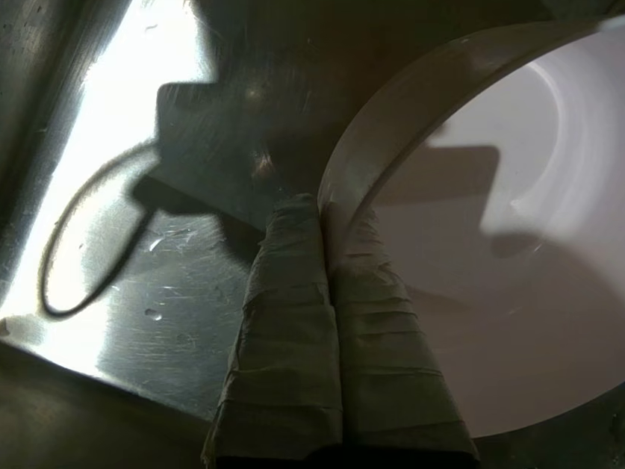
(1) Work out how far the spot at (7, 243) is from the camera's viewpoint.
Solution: about 223 mm
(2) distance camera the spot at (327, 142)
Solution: about 228 mm
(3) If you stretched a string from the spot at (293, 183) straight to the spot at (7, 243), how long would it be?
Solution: about 143 mm
